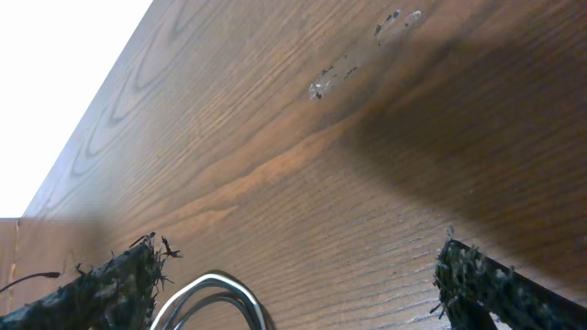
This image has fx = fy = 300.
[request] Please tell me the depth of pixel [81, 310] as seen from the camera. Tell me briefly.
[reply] 6.4 cm or so.
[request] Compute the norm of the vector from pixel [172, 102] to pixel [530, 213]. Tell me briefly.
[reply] Straight line: 33.2 cm.
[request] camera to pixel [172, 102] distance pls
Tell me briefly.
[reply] Roughly 33.9 cm.
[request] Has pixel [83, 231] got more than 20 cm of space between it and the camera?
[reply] Yes
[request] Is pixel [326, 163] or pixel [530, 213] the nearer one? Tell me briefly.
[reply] Pixel [530, 213] is nearer.
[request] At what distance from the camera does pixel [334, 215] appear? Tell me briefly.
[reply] Approximately 18.3 cm.
